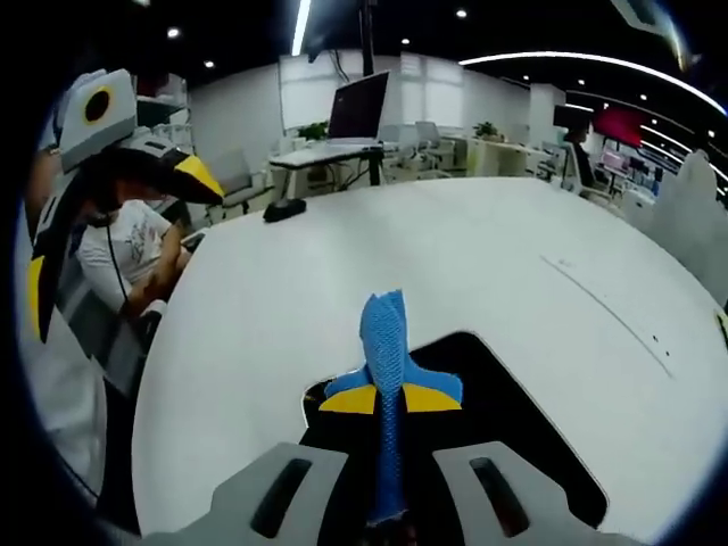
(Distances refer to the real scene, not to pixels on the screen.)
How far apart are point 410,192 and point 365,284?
0.378 metres

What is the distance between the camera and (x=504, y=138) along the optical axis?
10.227 ft

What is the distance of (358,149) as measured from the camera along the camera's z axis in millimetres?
581

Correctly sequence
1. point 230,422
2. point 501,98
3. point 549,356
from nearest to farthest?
point 230,422
point 549,356
point 501,98

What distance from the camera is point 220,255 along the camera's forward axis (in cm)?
37.3

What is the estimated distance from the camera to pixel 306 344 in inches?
8.30

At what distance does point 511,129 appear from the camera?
14.124 ft

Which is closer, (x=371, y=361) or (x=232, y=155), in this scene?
(x=371, y=361)

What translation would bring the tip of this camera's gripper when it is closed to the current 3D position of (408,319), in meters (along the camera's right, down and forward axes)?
(0.018, -0.016, 0.103)

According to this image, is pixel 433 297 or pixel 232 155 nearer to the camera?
pixel 433 297

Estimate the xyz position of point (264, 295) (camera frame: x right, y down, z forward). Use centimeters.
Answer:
(-14.0, 2.0, 27.2)

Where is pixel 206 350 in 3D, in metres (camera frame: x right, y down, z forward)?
(-0.183, 0.077, 0.199)

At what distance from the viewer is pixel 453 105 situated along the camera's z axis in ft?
12.765

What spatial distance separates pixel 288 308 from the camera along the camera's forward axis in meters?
0.252

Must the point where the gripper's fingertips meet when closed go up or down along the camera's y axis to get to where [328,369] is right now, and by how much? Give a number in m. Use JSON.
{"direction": "down", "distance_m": 0.020}

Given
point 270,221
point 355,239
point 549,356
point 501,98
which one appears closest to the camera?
point 549,356

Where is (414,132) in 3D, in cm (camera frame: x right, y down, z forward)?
(64.9, -264.1, 372.4)

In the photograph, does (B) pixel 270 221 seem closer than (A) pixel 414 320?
No

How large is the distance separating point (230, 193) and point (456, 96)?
15.376 feet

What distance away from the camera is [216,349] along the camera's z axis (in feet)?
0.661

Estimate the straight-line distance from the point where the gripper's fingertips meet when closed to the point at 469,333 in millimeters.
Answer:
103

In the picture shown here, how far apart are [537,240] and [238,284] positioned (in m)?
0.482

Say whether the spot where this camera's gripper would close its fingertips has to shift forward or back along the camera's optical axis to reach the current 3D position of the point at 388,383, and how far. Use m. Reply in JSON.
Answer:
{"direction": "back", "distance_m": 0.020}

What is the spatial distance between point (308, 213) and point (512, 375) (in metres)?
0.475

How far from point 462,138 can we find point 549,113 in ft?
8.948

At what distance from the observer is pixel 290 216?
1.589ft

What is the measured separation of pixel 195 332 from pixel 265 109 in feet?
15.438
